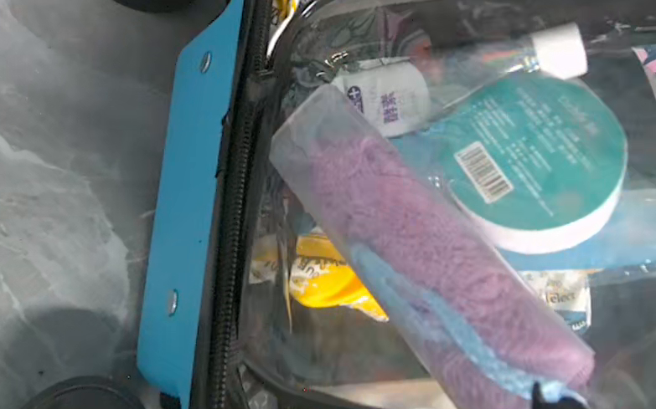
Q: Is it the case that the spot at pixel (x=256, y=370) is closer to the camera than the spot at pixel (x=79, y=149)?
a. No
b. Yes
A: b. Yes
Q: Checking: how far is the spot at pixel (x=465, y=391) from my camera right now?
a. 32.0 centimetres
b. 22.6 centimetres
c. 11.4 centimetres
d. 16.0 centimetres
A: d. 16.0 centimetres
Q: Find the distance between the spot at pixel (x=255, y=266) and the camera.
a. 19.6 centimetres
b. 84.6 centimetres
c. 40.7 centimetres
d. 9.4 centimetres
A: a. 19.6 centimetres
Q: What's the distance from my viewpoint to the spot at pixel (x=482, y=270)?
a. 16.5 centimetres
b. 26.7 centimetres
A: a. 16.5 centimetres
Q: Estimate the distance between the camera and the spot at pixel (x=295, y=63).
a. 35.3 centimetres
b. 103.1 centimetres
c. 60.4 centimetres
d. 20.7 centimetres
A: d. 20.7 centimetres
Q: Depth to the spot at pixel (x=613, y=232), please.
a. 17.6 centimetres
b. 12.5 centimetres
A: a. 17.6 centimetres
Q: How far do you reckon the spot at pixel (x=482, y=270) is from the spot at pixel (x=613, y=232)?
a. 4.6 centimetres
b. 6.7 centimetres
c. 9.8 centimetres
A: a. 4.6 centimetres
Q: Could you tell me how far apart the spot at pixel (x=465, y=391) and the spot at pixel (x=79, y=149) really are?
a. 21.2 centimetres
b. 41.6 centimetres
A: a. 21.2 centimetres
